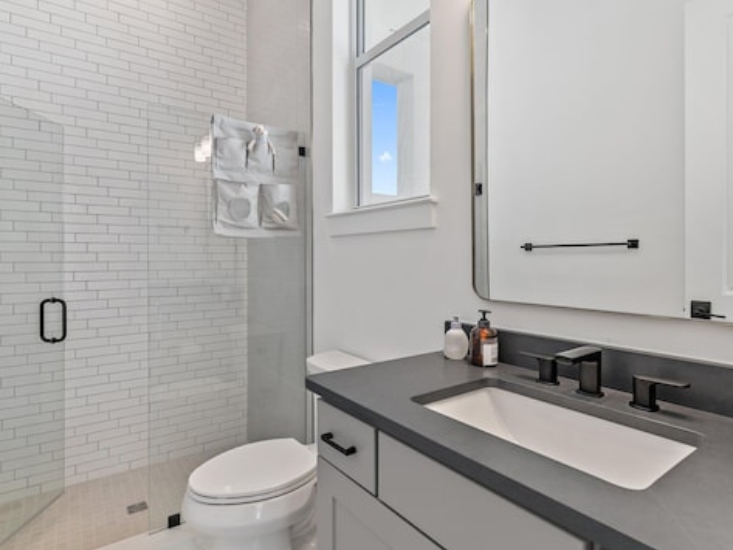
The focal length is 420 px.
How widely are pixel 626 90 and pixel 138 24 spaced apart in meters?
2.79

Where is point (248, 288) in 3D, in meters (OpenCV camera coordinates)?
(-0.72, 0.08, 2.57)

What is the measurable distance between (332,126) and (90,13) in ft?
5.55

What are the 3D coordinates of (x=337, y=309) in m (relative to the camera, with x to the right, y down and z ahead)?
(-0.15, 0.17, 2.15)

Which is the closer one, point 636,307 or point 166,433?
point 636,307

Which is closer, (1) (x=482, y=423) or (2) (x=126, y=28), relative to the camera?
(1) (x=482, y=423)

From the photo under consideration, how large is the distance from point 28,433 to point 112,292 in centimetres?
83

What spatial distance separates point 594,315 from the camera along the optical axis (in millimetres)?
1123

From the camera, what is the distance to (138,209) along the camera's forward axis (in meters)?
2.56

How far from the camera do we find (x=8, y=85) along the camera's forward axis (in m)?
2.18

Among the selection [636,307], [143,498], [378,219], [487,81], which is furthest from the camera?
[143,498]

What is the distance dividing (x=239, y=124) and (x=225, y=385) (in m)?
1.51

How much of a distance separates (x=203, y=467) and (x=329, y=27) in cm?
211

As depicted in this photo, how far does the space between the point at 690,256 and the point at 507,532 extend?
28.1 inches

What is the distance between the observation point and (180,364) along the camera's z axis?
2357 millimetres

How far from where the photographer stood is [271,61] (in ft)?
8.78

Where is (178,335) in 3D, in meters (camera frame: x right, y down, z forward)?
(-1.06, 0.34, 2.35)

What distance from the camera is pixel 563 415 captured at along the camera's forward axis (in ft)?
3.27

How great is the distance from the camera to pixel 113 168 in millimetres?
2478

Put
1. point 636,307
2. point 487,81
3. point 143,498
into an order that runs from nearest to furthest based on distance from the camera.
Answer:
point 636,307 < point 487,81 < point 143,498

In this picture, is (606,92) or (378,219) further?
(378,219)

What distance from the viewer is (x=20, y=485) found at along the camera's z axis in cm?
216

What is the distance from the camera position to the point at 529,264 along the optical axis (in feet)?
4.16
